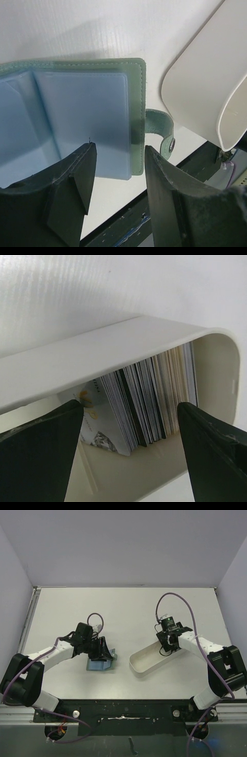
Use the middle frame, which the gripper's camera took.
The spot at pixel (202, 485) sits 9 centimeters from the camera.
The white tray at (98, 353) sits 11 centimeters from the camera.
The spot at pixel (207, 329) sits 11 centimeters from the camera.
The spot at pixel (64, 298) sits 15 centimeters from the camera.
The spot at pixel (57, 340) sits 15 centimeters from the camera.
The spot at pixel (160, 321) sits 14 centimeters from the camera.
